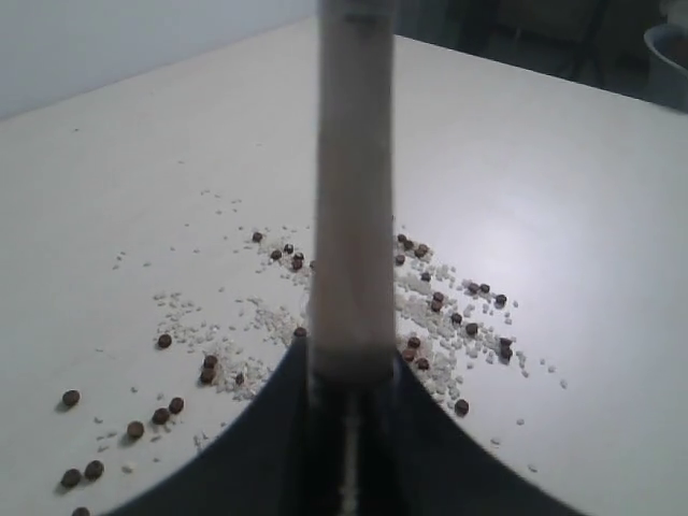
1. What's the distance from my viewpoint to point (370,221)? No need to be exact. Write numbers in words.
Eighty-two millimetres.
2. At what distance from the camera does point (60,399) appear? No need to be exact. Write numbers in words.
Two hundred seventy-four millimetres.
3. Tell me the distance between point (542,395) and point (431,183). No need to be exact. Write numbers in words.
Two hundred fifty millimetres.
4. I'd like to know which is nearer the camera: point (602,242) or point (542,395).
Point (542,395).
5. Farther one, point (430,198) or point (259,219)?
Point (430,198).
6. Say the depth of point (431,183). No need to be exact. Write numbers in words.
Five hundred nineteen millimetres.
